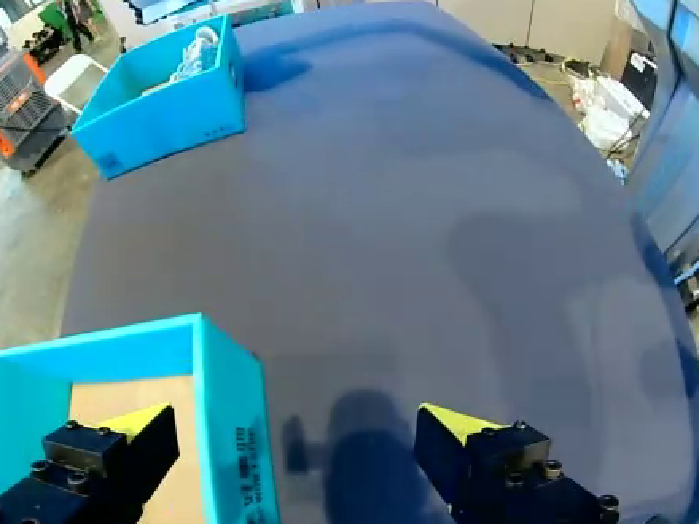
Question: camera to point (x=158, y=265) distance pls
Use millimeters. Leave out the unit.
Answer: 417

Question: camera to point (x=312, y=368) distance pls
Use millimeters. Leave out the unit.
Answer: 338

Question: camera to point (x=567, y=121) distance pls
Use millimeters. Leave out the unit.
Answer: 532

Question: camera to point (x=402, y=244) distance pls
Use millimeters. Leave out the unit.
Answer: 408

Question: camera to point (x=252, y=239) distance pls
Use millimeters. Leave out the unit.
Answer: 426

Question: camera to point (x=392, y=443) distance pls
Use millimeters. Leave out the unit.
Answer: 295

